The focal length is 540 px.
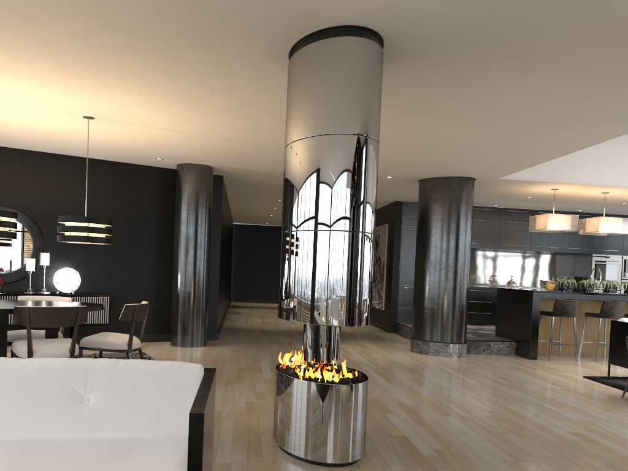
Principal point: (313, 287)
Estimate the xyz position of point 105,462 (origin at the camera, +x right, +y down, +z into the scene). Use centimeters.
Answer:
(-75, 63, 195)

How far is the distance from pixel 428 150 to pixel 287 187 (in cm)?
341

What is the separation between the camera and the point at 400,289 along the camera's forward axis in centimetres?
1123

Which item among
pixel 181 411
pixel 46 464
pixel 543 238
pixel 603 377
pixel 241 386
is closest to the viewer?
pixel 46 464

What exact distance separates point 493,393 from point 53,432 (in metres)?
4.67

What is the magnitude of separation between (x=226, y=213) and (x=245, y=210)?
2948 mm

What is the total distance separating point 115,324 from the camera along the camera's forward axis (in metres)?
8.21

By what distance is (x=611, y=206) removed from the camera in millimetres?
10692

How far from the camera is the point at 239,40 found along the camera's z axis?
11.8 ft

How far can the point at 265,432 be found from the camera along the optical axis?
4.09 meters

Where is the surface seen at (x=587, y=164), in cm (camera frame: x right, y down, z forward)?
(423, -189, 836)

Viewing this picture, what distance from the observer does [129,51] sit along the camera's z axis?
3.85 m

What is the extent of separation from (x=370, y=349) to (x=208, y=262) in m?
2.90

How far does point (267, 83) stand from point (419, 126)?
1820 millimetres

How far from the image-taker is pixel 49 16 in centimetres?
336

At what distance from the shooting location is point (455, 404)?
523cm

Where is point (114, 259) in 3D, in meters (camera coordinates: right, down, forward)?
(-3.01, -0.43, 8.16)

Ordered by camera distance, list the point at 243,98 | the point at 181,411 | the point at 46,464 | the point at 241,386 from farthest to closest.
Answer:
1. the point at 241,386
2. the point at 243,98
3. the point at 181,411
4. the point at 46,464

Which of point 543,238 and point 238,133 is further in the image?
point 543,238

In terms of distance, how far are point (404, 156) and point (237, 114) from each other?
2491 millimetres

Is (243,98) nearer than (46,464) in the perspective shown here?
No

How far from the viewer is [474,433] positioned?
4290 mm

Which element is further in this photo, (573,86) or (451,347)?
(451,347)
